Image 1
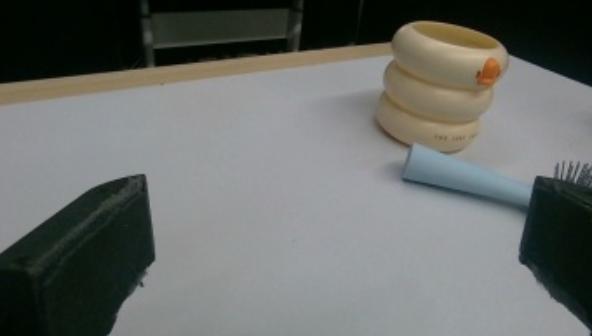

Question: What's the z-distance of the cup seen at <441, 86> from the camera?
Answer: about 31.9 cm

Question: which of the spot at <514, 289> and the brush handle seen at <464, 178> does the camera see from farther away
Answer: the brush handle seen at <464, 178>

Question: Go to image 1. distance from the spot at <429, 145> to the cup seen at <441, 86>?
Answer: about 5.5 cm

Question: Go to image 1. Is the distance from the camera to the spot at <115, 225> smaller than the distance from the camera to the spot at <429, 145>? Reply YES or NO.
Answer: YES

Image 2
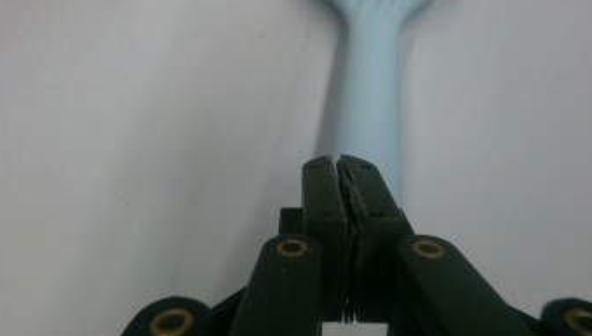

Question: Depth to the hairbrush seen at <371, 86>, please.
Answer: about 14.9 cm

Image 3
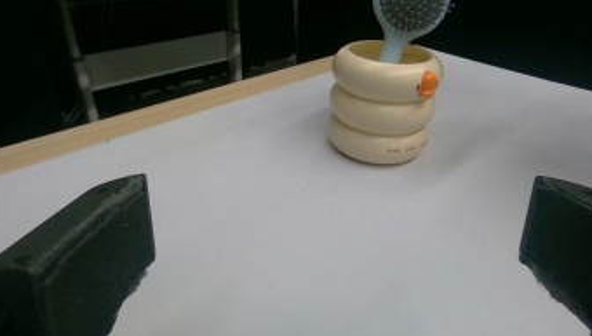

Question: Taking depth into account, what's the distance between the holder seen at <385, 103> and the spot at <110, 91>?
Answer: about 201.1 cm

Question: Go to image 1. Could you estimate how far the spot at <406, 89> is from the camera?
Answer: about 33.3 cm

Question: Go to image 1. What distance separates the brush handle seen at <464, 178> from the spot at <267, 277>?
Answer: about 17.8 cm

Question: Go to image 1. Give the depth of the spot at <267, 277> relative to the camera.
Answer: about 22.0 cm

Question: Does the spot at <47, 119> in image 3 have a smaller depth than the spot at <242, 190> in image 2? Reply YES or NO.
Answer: NO

